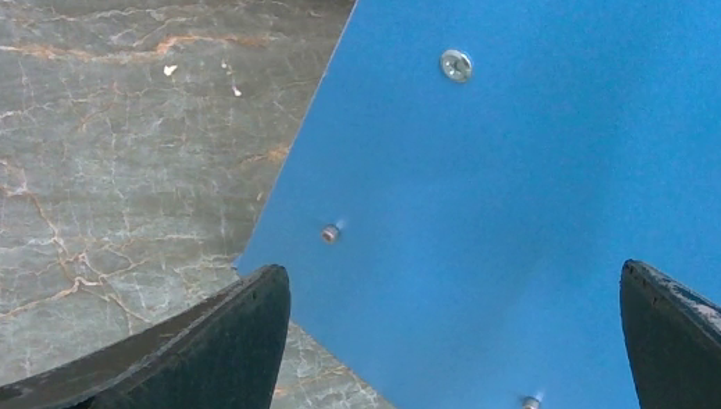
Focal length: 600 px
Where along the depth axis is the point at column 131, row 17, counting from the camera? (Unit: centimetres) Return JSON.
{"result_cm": 46.5}
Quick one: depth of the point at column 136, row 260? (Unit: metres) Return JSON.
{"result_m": 0.396}
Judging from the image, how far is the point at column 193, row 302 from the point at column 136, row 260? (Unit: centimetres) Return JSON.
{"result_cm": 4.3}
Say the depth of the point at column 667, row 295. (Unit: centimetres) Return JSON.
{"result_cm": 10.8}
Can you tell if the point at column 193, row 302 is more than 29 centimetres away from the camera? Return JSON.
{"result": true}
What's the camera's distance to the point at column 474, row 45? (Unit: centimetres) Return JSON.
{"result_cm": 16.7}
